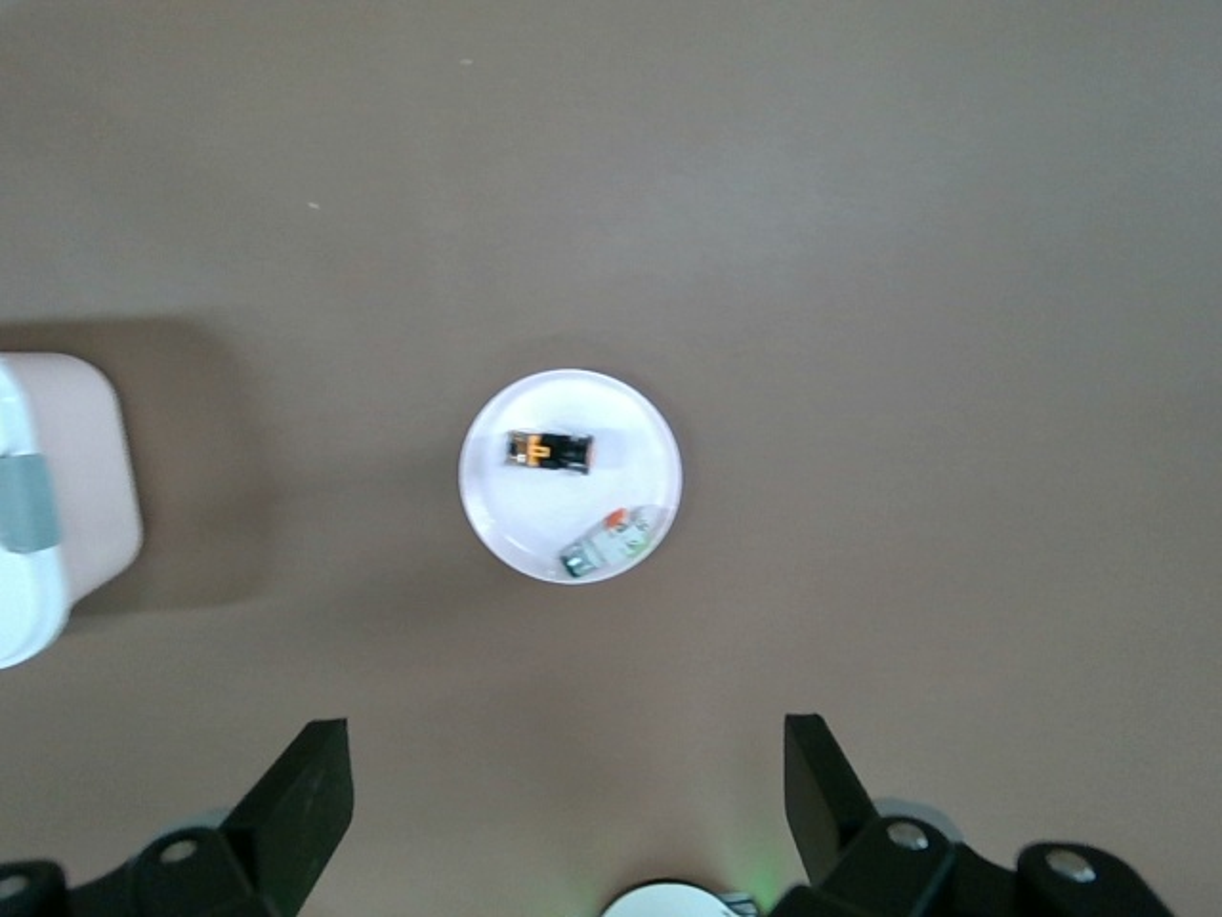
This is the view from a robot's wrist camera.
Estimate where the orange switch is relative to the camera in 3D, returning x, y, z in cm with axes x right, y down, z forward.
(-5.8, -0.8, 60.1)
